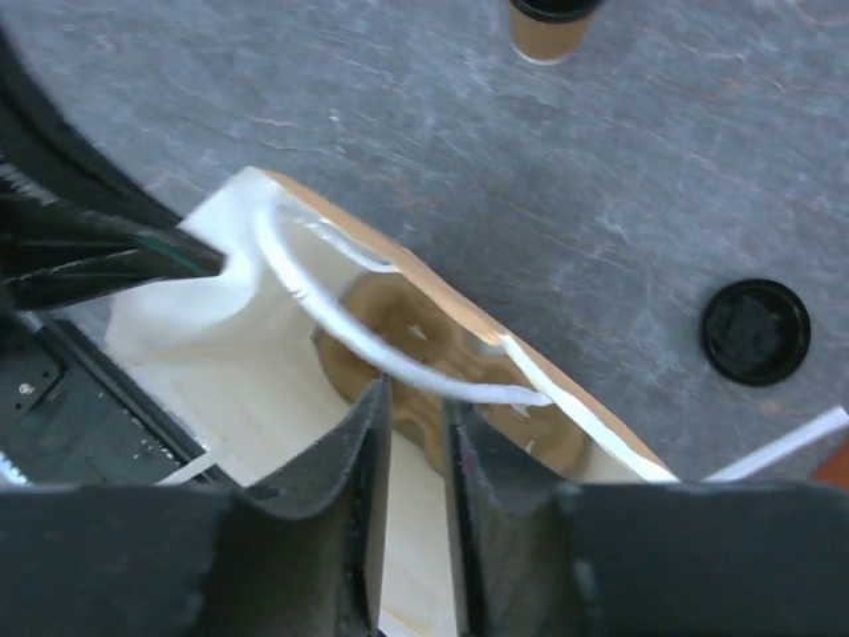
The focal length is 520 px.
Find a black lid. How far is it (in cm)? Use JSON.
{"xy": [756, 324], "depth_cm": 44.0}
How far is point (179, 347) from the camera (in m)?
0.248
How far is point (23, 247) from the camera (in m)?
0.185
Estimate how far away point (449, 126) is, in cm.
47.9
